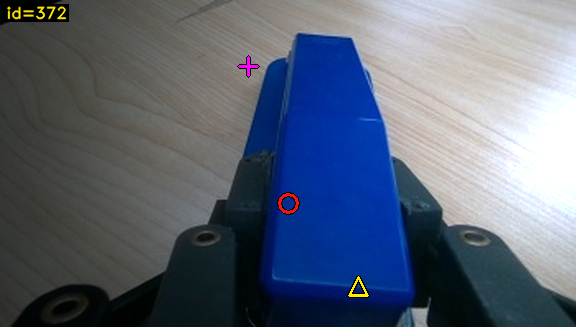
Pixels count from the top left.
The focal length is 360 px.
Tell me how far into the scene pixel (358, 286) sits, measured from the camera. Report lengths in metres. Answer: The camera is 0.06m from pixel (358, 286).
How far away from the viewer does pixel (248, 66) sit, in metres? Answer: I'd estimate 0.18m.
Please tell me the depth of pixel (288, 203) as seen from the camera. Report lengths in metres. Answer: 0.07m, roughly.
